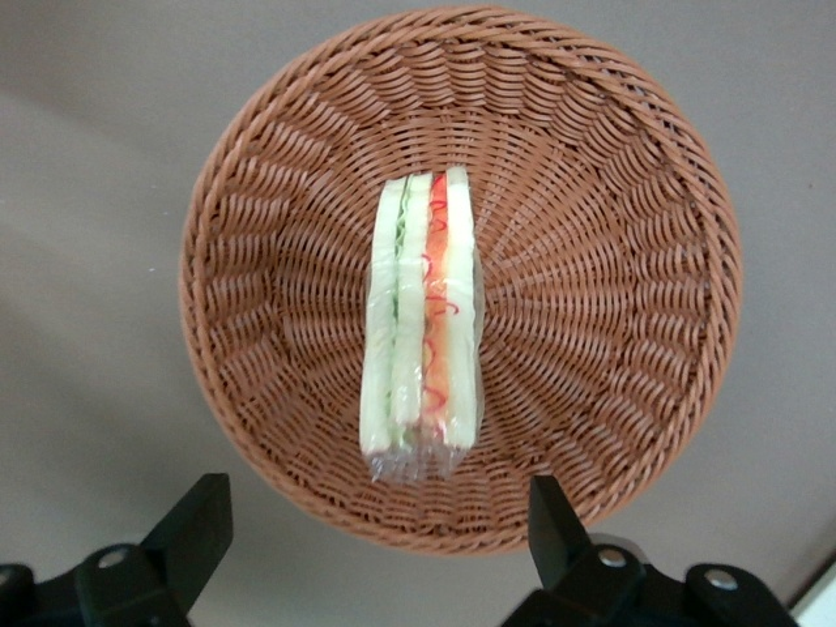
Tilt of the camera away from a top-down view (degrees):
14
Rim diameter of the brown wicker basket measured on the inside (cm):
27
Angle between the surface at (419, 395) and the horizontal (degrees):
37
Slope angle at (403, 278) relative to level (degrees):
41
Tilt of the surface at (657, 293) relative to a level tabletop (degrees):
66
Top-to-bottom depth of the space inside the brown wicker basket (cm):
5
